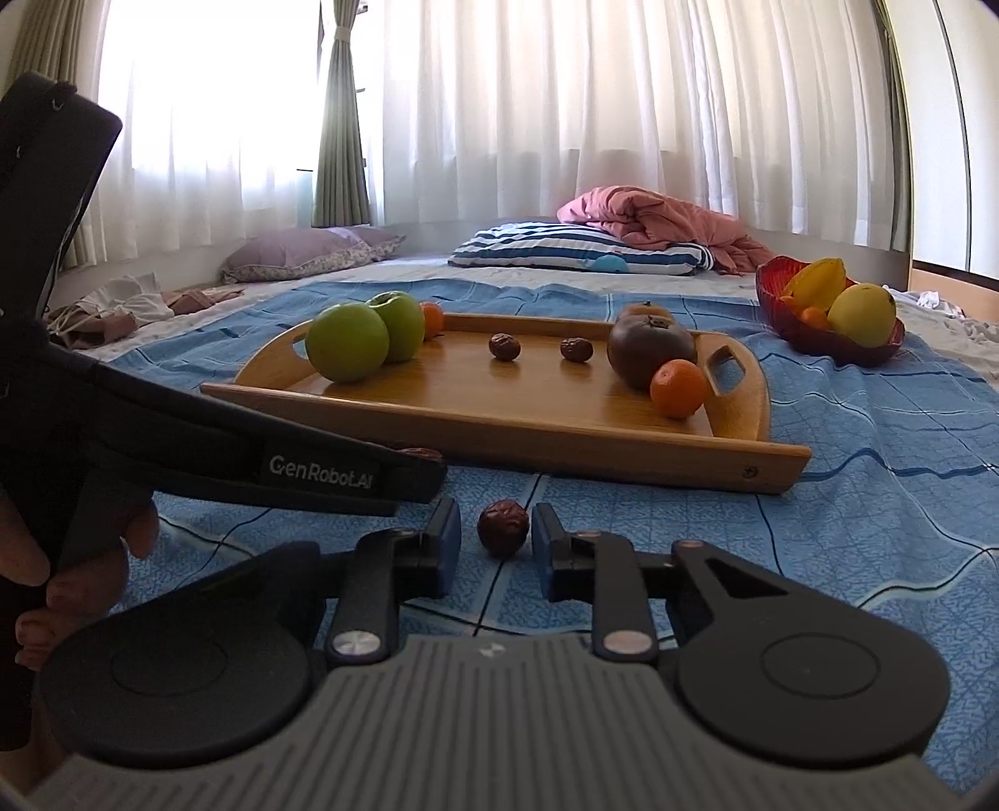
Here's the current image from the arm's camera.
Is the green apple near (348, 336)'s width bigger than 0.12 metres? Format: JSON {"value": false}
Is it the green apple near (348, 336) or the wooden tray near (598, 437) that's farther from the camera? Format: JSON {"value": "green apple"}
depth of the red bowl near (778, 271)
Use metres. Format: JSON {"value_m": 0.529}
